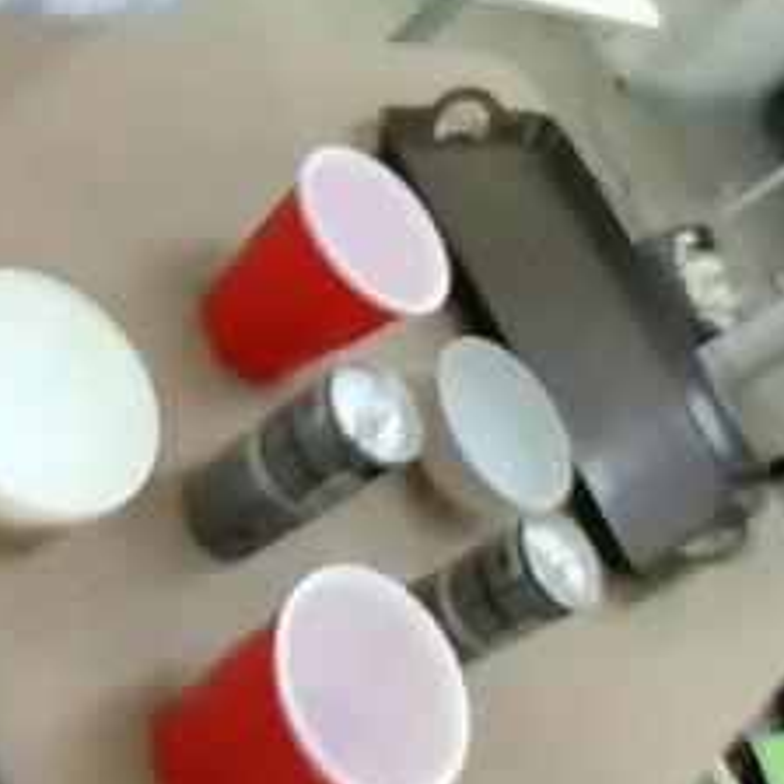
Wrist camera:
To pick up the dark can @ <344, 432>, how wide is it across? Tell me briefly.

The dark can @ <344, 432> has a width of 4.8 cm.

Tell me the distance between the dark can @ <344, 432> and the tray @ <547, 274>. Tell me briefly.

The distance of the dark can @ <344, 432> from the tray @ <547, 274> is about 49.4 cm.

